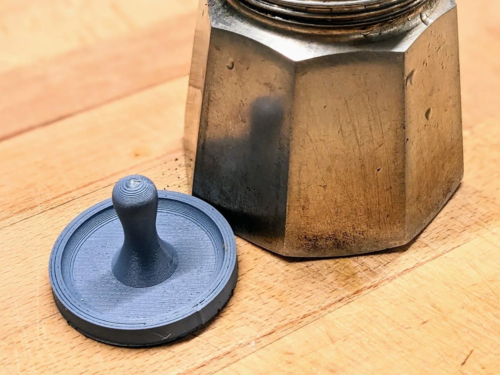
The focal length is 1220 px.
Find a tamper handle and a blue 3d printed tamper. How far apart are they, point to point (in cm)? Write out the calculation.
Tamper handle: pixel (140, 235), depth: about 37.4 cm
Blue 3d printed tamper: pixel (143, 265), depth: about 38.1 cm
Difference across the image: about 1.0 cm
Depth difference = 38.1 - 37.4 = 0.7 cm
Total distance = sqrt(difference across the image^2 + depth difference^2) = sqrt(1.0^2 + 0.7^2) = 1.2 cm
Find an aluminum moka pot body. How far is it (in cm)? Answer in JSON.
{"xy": [326, 88], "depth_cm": 37.2}
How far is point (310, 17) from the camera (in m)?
0.360
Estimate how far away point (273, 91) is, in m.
0.376
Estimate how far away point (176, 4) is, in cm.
52.1
